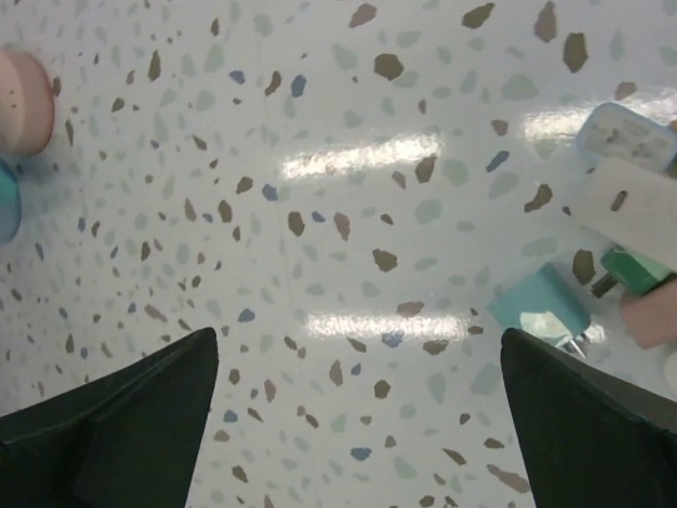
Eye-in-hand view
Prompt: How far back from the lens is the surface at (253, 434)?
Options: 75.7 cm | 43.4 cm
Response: 43.4 cm

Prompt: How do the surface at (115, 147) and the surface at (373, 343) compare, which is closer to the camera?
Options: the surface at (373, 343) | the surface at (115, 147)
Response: the surface at (373, 343)

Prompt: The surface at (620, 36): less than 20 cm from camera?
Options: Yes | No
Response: No

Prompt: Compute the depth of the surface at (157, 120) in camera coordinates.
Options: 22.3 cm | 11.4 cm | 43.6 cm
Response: 43.6 cm

